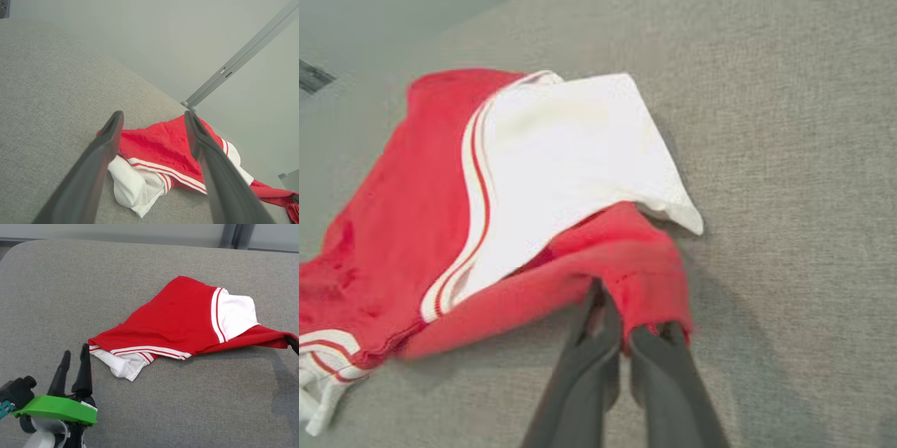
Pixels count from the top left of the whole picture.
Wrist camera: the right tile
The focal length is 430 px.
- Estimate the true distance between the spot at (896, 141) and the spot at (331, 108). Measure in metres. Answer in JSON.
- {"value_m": 0.521}
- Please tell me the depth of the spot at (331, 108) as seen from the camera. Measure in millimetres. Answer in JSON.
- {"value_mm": 479}
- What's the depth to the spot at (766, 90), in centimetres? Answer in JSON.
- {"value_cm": 20.9}
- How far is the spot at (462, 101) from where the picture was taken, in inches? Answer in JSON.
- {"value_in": 9.9}
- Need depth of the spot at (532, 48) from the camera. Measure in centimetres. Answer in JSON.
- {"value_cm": 32.3}
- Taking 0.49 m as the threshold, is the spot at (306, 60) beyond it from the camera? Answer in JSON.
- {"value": true}
